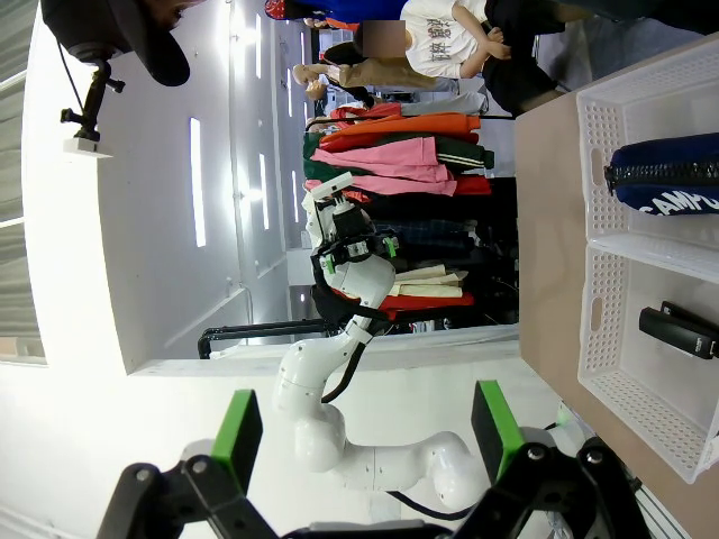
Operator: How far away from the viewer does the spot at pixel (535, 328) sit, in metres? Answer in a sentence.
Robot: The distance between the lens and the spot at pixel (535, 328) is 0.87 m.
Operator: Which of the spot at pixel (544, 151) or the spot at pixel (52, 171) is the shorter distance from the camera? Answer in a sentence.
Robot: In the depth comparison of the spot at pixel (544, 151) and the spot at pixel (52, 171), the closer one is the spot at pixel (544, 151).
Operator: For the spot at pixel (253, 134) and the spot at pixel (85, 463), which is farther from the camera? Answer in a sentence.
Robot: Depth comparison of the spot at pixel (253, 134) and the spot at pixel (85, 463): the farther is the spot at pixel (253, 134).
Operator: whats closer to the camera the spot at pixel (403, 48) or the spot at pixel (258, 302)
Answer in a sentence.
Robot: Out of the spot at pixel (403, 48) and the spot at pixel (258, 302), closest to the camera is the spot at pixel (403, 48).
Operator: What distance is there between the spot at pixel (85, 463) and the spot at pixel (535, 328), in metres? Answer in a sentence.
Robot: Going straight from the spot at pixel (85, 463) to the spot at pixel (535, 328) covers 2.71 m.
